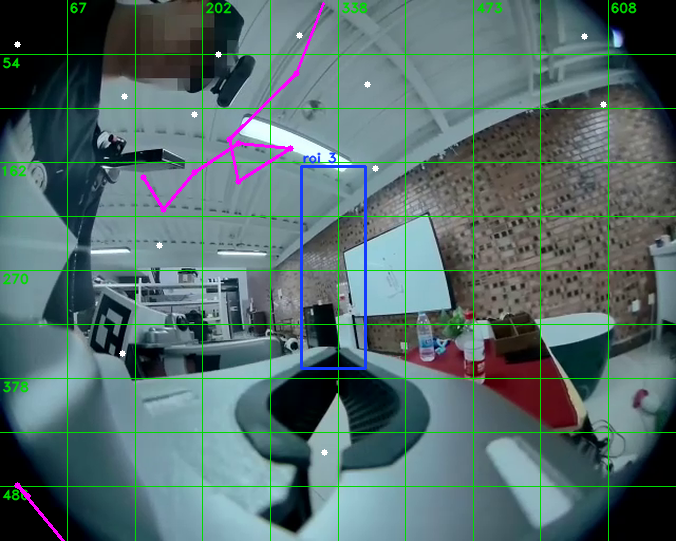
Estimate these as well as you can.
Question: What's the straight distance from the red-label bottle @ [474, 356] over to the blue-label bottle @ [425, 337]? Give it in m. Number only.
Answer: 0.28

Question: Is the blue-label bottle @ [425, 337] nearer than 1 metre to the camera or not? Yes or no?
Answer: Yes

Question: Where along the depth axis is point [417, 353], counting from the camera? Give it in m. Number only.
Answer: 0.70

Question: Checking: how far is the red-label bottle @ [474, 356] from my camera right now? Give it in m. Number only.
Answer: 0.34

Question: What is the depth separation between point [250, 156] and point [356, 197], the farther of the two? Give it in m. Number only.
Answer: 0.93

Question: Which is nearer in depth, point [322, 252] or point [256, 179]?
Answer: point [256, 179]

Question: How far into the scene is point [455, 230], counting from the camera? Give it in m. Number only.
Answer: 1.41

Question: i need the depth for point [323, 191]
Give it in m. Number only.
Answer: 2.66

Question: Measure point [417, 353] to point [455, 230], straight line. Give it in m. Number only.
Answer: 1.35

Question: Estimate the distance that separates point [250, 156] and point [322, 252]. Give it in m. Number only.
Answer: 2.00

